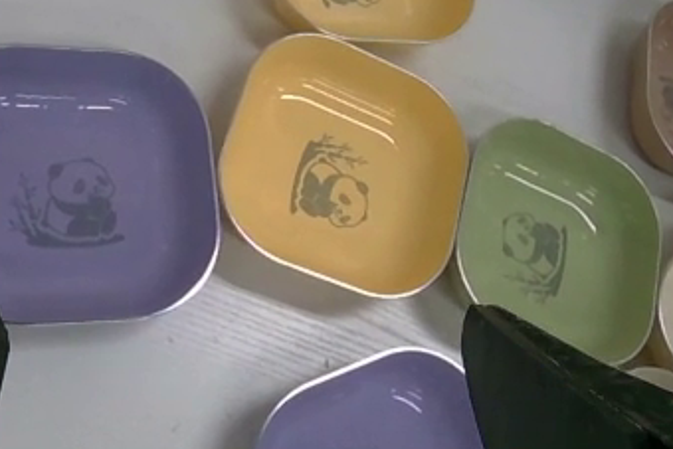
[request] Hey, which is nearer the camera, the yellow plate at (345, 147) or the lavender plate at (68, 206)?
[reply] lavender plate
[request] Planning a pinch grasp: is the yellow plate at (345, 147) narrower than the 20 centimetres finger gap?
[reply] yes
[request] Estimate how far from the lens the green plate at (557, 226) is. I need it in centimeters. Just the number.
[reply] 50.9
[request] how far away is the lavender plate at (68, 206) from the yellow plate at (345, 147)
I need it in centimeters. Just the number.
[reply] 16.9
